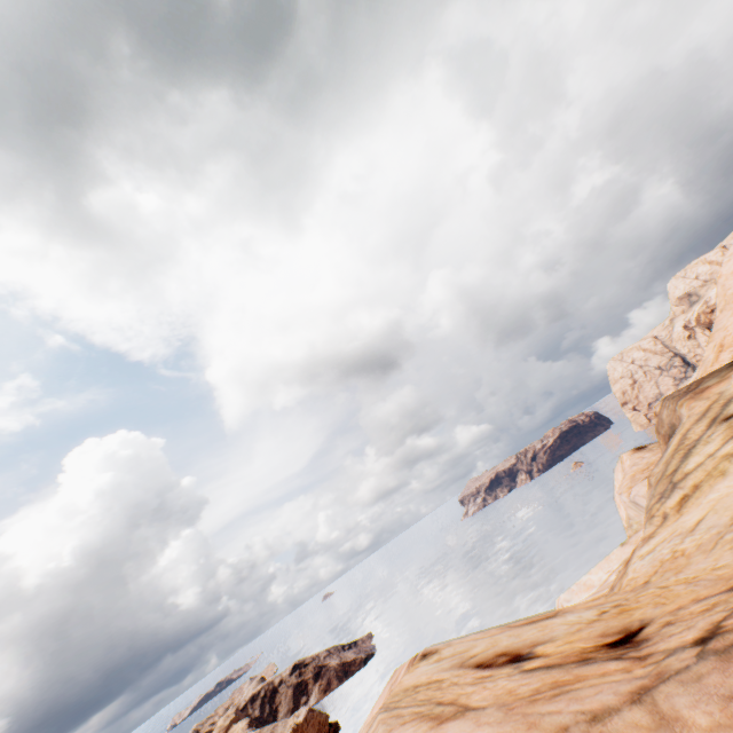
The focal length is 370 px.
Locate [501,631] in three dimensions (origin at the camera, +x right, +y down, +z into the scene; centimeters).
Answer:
(265, 523, 722)

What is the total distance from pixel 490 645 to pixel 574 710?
3.59 meters

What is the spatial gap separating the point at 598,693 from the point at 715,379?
1487cm

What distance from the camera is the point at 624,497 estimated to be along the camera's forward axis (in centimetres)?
2503

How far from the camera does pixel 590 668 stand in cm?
417

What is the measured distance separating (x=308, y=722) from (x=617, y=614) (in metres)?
82.6

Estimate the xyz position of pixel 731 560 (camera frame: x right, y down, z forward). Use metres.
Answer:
(5.69, 3.03, 5.71)

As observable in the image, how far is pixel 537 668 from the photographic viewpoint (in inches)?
184

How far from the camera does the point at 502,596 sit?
259 ft

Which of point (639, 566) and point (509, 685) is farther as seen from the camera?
point (639, 566)

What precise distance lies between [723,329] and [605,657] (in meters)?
23.6

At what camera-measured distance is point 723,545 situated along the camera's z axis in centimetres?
641

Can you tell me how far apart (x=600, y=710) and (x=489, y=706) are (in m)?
1.21

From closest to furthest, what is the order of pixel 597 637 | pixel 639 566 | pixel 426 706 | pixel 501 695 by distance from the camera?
pixel 501 695
pixel 426 706
pixel 597 637
pixel 639 566

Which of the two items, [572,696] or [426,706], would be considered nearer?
[572,696]

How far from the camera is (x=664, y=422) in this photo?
594 inches

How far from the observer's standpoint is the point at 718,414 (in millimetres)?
11414

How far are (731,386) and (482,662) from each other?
12.5m

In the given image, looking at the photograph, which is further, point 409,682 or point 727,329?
point 727,329

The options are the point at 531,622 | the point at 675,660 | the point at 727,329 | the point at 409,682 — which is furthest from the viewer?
the point at 727,329

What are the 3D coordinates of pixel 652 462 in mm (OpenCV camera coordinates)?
(19955, 6678, 25594)

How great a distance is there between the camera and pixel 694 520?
27.6 ft

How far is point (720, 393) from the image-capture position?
12.3m
